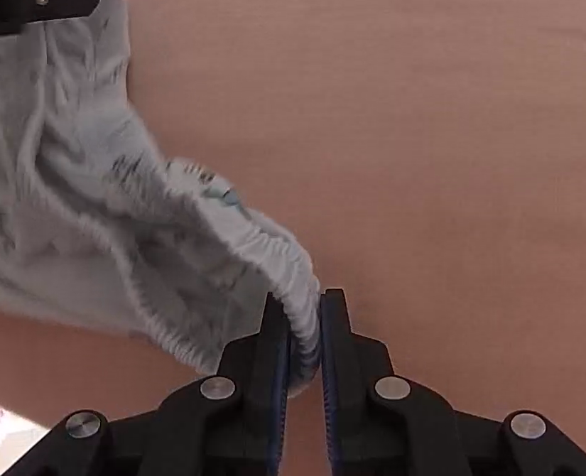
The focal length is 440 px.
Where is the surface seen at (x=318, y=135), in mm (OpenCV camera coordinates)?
(9, -37, 155)

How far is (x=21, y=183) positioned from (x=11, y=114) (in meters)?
0.033

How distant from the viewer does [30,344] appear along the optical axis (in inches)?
6.61

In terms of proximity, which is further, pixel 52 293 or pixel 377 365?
pixel 52 293

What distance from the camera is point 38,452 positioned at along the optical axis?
0.202 ft

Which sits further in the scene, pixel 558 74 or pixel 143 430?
pixel 558 74

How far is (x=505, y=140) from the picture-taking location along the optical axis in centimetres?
13.7

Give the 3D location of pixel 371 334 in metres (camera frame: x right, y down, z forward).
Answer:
(0.024, 0.031, 0.135)

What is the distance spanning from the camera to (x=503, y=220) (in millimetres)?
132

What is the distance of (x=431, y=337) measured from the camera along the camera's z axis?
5.13 inches

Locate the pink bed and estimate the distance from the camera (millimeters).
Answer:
(452, 49), 149 millimeters

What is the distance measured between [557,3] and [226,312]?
18.2cm

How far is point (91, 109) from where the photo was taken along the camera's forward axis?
17.0 cm

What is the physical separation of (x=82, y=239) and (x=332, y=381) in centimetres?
12.0

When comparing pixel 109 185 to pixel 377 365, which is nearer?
pixel 377 365

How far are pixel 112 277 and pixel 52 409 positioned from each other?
0.225 ft

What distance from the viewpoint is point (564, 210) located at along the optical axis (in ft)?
0.414

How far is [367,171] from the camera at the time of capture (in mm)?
147

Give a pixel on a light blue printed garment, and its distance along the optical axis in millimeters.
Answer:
[25,178], 161 millimeters
